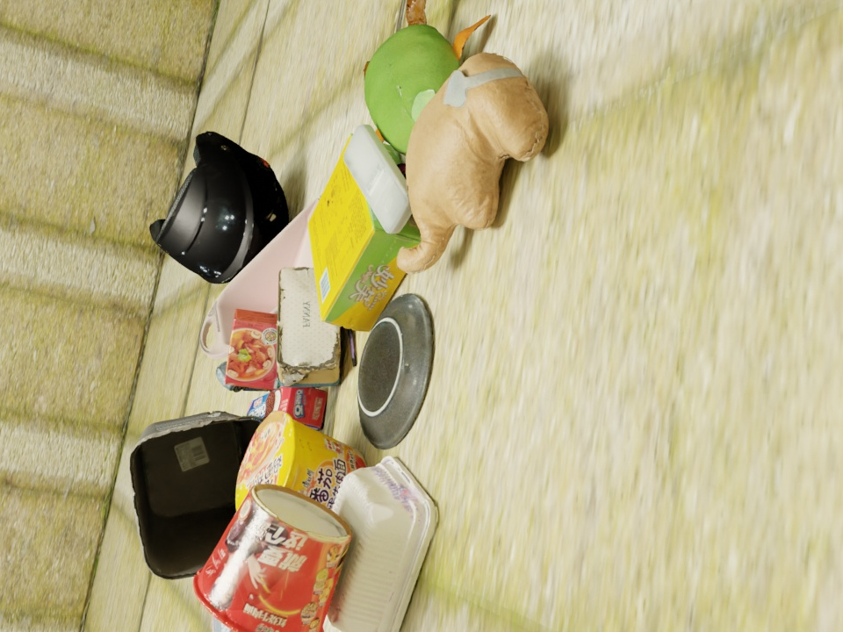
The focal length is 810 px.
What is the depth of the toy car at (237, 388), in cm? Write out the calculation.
Edges: (222, 362), (265, 391)
True size ≈ 8.1 cm
Size in pixels = √((265 − 222)² + (391 − 362)²) = 52 px
Distance from the camera = focal length × true size ÷ size in pixels = 810 × 8.1 ÷ 52 = 126.2 cm
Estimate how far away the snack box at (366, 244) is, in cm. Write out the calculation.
Edges: (397, 158), (321, 315)
True size ≈ 22.0 cm
Size in pixels = √((397 − 321)² + (315 − 158)²) = 174 px
Distance from the camera = focal length × true size ÷ size in pixels = 810 × 22.0 ÷ 174 = 102.4 cm
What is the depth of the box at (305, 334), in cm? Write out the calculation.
Edges: (310, 268), (309, 386)
True size ≈ 16.0 cm
Size in pixels = √((310 − 309)² + (386 − 268)²) = 118 px
Distance from the camera = focal length × true size ÷ size in pixels = 810 × 16.0 ÷ 118 = 109.8 cm
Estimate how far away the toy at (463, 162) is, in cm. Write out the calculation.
Edges: (525, 75), (397, 266)
True size ≈ 22.5 cm
Size in pixels = √((525 − 397)² + (266 − 75)²) = 230 px
Distance from the camera = focal length × true size ÷ size in pixels = 810 × 22.5 ÷ 230 = 79.2 cm
